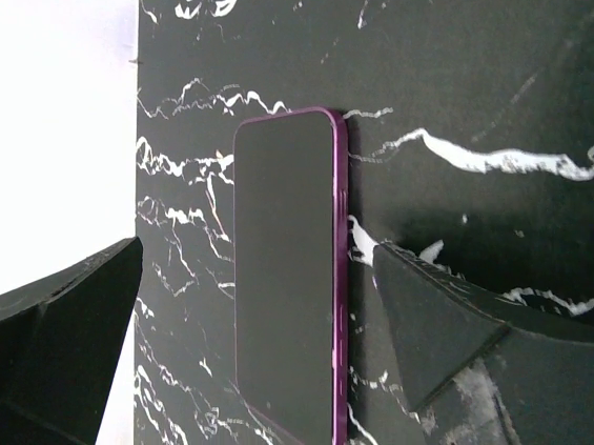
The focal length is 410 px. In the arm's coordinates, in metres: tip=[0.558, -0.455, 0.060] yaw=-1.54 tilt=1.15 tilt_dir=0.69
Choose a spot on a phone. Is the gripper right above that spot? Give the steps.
Phone: pixel (287, 276)
Where the gripper would land: (325, 241)
Offset right in the image ≈ -0.026 m
Offset up in the image ≈ -0.020 m
Image right, in the arm's axes = (cos(yaw), sin(yaw)) = (cos(-1.54), sin(-1.54)) = (0.031, -1.000)
Image up, in the arm's axes = (-sin(yaw), cos(yaw)) = (1.000, 0.031)
Move = offset right × image right + offset up × image up = -0.026 × (0.031, -1.000) + (-0.020) × (1.000, 0.031) = (-0.021, 0.025) m
New position = tip + move = (0.558, -0.455) + (-0.021, 0.025) = (0.537, -0.430) m
Distance to move = √((-0.021)² + 0.025²) = 0.033 m
Lined up (within 0.02 m)? 0.033 ≥ 0.02, so no
